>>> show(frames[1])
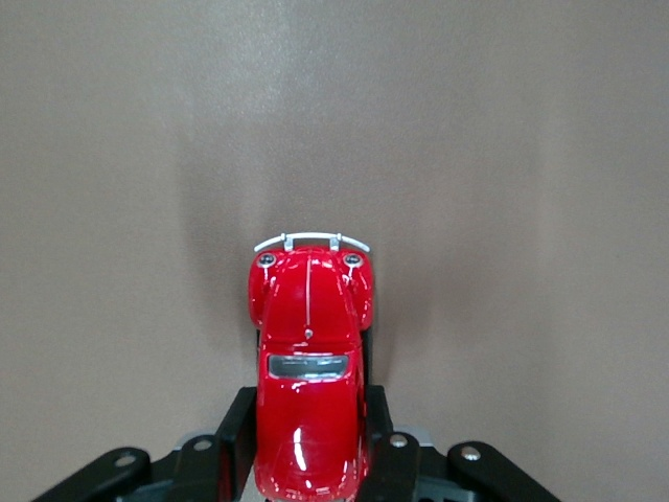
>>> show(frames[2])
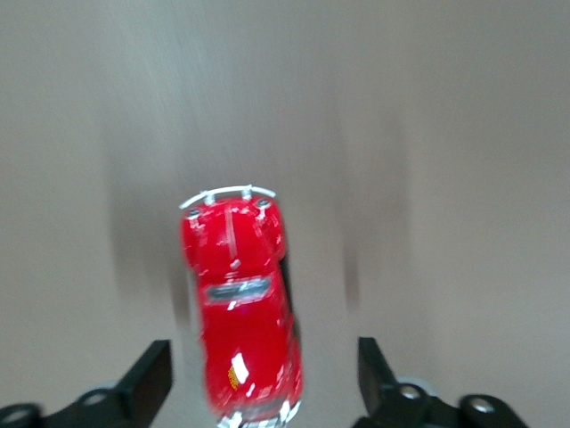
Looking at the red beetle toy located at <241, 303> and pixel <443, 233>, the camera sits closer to the red beetle toy located at <241, 303>.
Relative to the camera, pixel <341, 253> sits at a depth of 17.8 cm.
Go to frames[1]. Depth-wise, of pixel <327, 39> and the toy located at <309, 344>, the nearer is the toy located at <309, 344>.
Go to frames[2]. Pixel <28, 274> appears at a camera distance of 16.0 cm.
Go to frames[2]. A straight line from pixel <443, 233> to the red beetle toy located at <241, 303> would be 11.2 cm long.
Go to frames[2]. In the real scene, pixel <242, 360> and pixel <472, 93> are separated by 17.7 cm, point to point.
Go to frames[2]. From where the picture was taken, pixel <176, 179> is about 16.6 cm away.
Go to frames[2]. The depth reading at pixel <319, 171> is 17.4 cm.
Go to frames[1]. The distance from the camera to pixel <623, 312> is 16.2 cm.
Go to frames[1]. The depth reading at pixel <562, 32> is 15.0 cm.
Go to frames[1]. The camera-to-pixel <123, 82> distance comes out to 15.1 cm.
